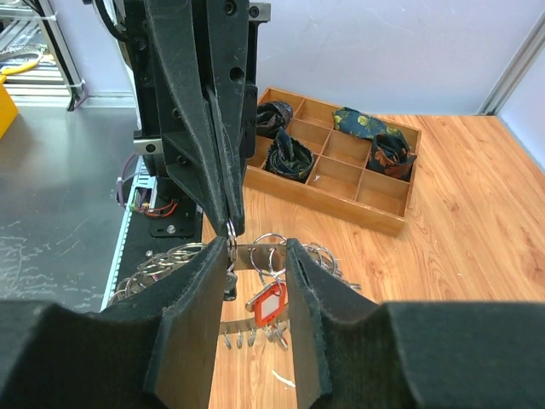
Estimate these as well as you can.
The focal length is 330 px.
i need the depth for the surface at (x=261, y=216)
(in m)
Measured from the camera, the surface at (x=261, y=216) is 0.572 m away.
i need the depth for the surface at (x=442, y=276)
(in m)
Measured from the camera, the surface at (x=442, y=276) is 0.520 m away.
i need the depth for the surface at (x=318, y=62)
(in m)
Measured from the camera, the surface at (x=318, y=62) is 0.749 m away.
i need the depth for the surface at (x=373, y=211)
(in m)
Measured from the camera, the surface at (x=373, y=211) is 0.538 m away.
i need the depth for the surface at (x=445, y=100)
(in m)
Measured from the camera, the surface at (x=445, y=100) is 0.845 m away.
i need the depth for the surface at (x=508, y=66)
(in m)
Measured from the camera, the surface at (x=508, y=66) is 0.782 m away.
